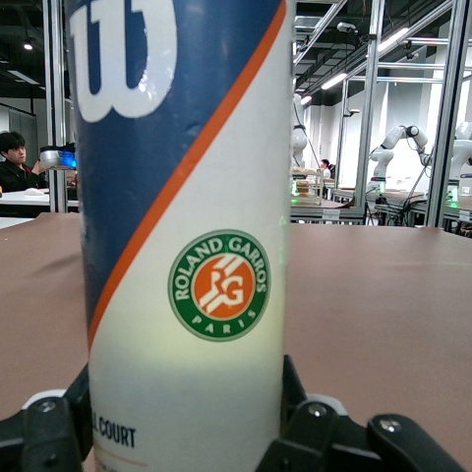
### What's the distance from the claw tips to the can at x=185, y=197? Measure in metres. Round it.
Approx. 0.10 m.

